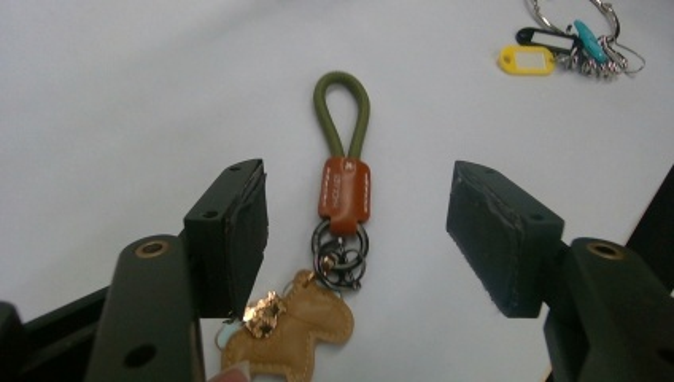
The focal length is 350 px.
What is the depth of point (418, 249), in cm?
18.0
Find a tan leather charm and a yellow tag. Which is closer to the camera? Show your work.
Tan leather charm: at (317, 319), depth ≈ 15.1 cm
Yellow tag: at (523, 59), depth ≈ 25.4 cm
Comparison: 15.1 < 25.4
Closer: tan leather charm
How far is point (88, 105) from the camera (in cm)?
18.0
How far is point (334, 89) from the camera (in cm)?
21.5
